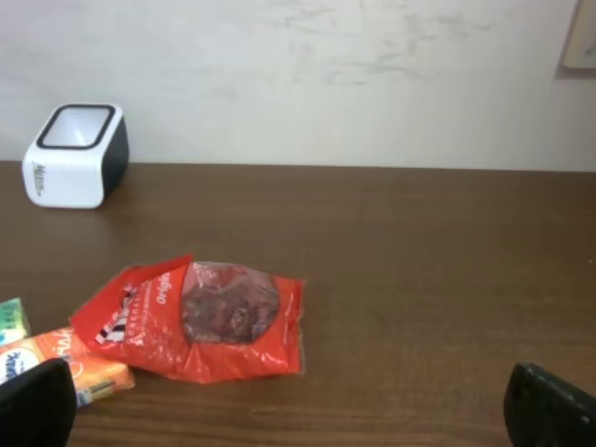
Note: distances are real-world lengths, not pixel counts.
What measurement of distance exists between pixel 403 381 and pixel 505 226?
0.267m

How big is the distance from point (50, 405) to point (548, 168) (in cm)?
69.4

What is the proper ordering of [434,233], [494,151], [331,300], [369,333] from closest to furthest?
[369,333], [331,300], [434,233], [494,151]

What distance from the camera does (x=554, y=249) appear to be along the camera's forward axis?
0.460 m

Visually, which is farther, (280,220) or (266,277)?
(280,220)

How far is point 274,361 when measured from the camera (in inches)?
11.47

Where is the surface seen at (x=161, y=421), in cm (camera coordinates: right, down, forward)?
(-8.4, 12.3, 27.3)

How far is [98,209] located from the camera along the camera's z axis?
1.662 ft

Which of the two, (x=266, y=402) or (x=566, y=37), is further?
(x=566, y=37)

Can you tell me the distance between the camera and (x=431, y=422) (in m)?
0.279

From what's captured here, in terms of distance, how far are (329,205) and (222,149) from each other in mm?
192

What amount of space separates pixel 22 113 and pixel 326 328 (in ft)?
1.716

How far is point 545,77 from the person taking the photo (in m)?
0.573

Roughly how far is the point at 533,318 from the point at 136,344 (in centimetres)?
30.6

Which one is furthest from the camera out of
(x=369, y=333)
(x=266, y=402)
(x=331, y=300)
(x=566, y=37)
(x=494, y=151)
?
(x=494, y=151)

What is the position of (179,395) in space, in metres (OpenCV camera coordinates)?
(-0.078, 0.113, 0.291)

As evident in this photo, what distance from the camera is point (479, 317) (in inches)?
14.40

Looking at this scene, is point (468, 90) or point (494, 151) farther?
point (494, 151)

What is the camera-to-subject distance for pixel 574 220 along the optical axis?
20.22 inches

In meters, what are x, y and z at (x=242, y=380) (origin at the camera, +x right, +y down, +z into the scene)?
(-0.038, 0.107, 0.303)

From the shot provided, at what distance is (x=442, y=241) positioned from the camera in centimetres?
46.7

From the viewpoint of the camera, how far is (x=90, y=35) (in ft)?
1.788

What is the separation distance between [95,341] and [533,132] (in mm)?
593
